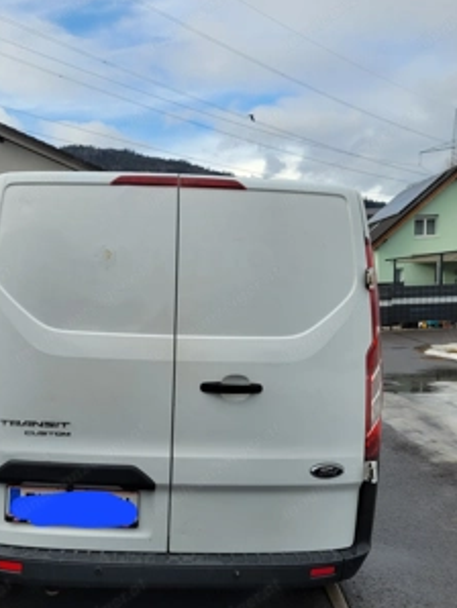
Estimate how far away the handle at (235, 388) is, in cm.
242.8
